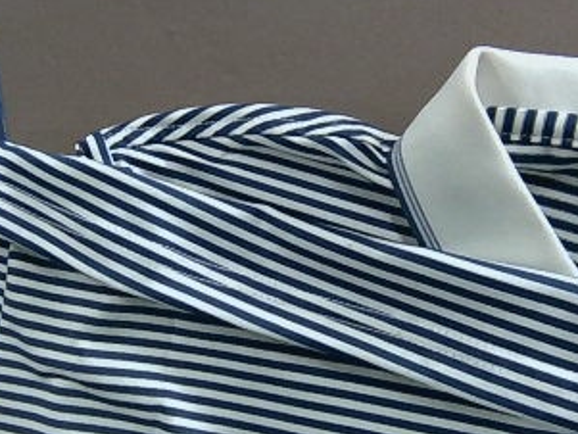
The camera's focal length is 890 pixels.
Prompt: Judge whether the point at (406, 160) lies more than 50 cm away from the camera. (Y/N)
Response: N

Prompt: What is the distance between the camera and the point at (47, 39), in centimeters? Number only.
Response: 34.9

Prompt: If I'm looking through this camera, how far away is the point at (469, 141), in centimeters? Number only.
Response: 30.7

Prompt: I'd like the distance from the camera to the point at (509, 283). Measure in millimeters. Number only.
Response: 304

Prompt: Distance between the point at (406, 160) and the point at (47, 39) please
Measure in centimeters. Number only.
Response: 14.9

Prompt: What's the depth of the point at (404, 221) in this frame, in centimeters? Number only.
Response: 32.3

